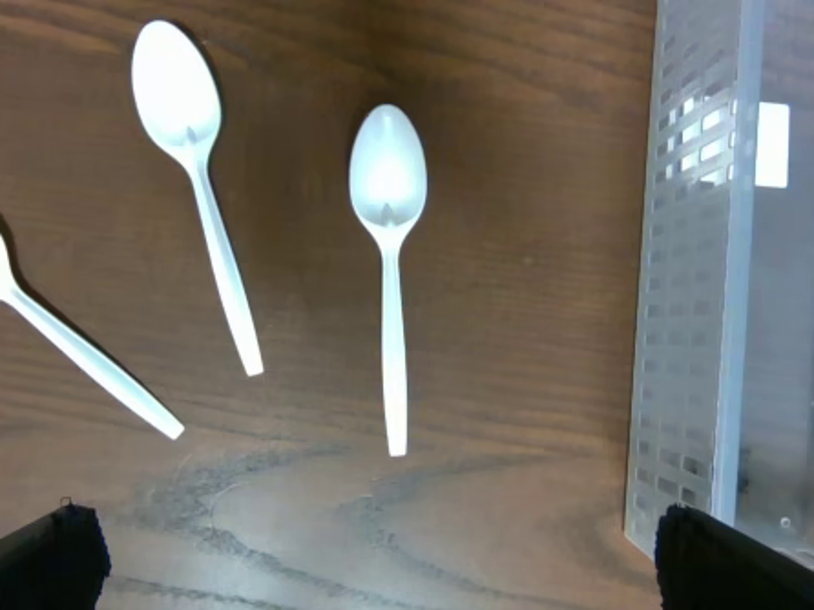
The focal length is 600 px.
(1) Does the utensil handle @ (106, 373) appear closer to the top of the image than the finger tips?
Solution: yes
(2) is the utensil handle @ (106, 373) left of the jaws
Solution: yes
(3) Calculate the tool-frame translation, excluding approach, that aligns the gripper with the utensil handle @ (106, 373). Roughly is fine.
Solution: left: 13 cm, down: 7 cm
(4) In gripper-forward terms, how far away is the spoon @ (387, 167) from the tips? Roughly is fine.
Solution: 22 cm
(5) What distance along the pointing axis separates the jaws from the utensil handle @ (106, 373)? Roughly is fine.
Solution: 17 cm
